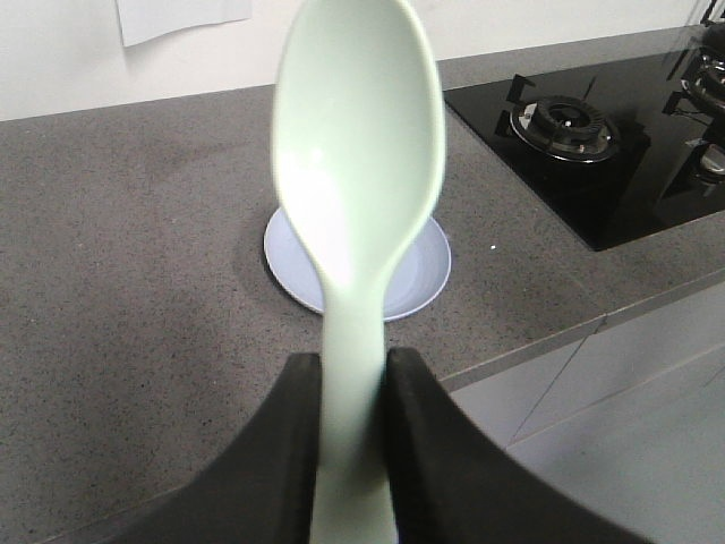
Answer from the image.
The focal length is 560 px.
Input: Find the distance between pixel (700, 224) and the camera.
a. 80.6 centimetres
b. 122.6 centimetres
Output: a
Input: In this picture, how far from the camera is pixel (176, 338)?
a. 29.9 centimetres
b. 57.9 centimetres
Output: b
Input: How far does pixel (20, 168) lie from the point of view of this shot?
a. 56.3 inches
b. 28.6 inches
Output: b
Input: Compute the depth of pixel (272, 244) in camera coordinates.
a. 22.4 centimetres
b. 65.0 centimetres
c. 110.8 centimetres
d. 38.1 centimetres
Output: b
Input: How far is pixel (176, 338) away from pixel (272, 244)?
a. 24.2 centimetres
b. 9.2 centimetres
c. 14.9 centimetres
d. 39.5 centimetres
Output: c
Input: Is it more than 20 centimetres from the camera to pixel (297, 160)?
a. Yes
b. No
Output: b
